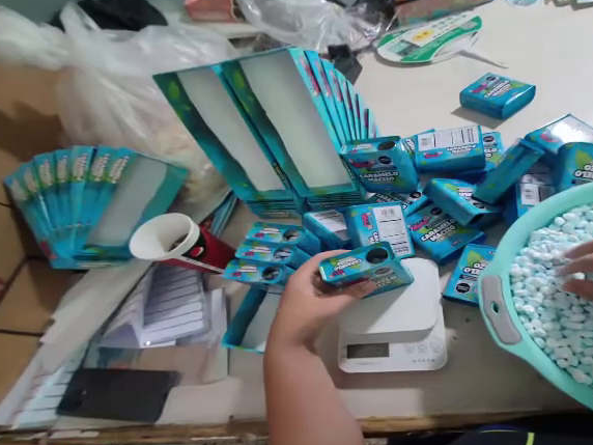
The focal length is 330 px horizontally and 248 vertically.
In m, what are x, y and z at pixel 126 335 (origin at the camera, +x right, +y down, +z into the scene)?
(-0.209, 0.197, 0.492)

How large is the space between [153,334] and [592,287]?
0.57 metres

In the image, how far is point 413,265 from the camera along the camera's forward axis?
1.297 ft

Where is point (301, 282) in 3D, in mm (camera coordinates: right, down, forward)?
(6, 84, 355)

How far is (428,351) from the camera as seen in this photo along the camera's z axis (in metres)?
0.33

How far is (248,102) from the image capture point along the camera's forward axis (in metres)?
0.47

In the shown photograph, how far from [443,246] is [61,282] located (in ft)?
2.18

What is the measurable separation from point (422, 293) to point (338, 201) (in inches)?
9.37

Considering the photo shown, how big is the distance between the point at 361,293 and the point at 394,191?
0.753ft

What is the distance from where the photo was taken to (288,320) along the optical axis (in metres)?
0.33

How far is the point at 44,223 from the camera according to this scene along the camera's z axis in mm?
640

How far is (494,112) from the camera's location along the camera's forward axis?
515 mm

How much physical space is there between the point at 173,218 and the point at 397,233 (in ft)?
0.98

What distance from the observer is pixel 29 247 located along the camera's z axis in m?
0.68

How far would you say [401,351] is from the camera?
344 mm

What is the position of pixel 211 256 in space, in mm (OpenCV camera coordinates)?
(-111, 67, 519)

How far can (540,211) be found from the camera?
11.63 inches
